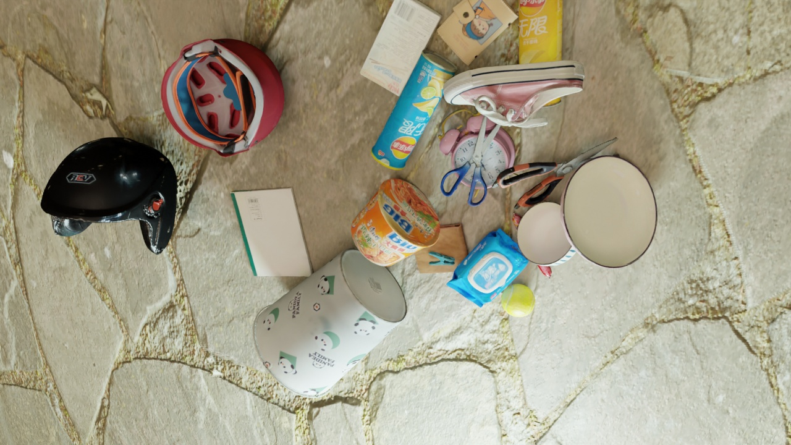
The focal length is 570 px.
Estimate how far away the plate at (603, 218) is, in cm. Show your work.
Edges: (608, 155), (608, 268)
Physical span across the view: about 19.2 cm
Span in the image = 268 - 155 = 113 px
Distance from the camera = focal length * physical span / span in the image = 570 * 19.2 / 113 = 96.8 cm
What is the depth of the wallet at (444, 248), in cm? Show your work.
Edges: (414, 254), (467, 254)
Physical span across the view: about 10.6 cm
Span in the image = 467 - 414 = 53 px
Distance from the camera = focal length * physical span / span in the image = 570 * 10.6 / 53 = 114.0 cm
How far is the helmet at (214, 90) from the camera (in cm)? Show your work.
Edges: (161, 97), (284, 97)
Physical span across the view: about 23.0 cm
Span in the image = 284 - 161 = 123 px
Distance from the camera = focal length * physical span / span in the image = 570 * 23.0 / 123 = 106.6 cm
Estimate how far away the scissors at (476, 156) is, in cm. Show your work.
Edges: (486, 117), (446, 196)
Physical span across the view: about 15.5 cm
Span in the image = sqrt((486 - 446)^2 + (196 - 117)^2) = 89 px
Distance from the camera = focal length * physical span / span in the image = 570 * 15.5 / 89 = 99.3 cm
